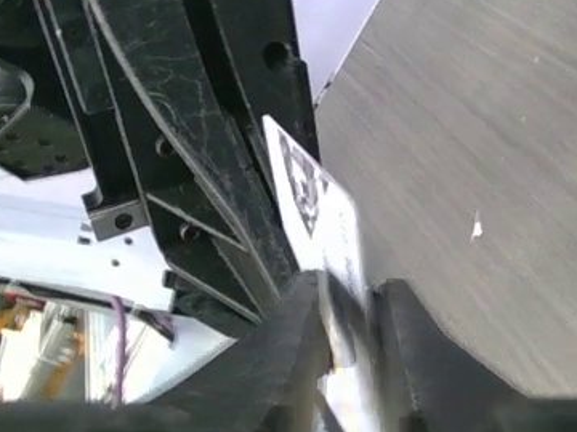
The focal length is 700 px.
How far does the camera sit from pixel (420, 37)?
Depth: 617 millimeters.
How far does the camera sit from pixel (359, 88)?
Depth: 690 millimeters.
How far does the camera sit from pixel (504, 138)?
Depth: 478 millimeters.
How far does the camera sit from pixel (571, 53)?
Depth: 443 millimeters.
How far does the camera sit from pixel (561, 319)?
Depth: 387 millimeters.
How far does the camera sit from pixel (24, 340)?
Depth: 1533 millimeters.
